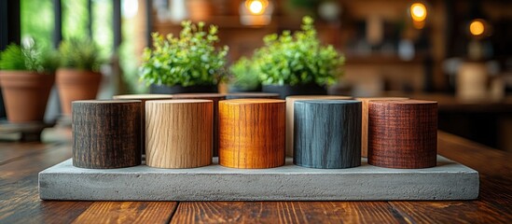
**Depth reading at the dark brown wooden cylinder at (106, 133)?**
About 76.2 centimeters.

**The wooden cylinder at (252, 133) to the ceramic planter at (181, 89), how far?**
About 27.9 centimeters.

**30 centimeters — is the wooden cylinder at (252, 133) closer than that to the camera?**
No.

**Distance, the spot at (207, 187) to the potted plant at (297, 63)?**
About 38.0 centimeters.

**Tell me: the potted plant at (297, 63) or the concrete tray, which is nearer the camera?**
The concrete tray.

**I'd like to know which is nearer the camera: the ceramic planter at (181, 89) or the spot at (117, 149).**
The spot at (117, 149).

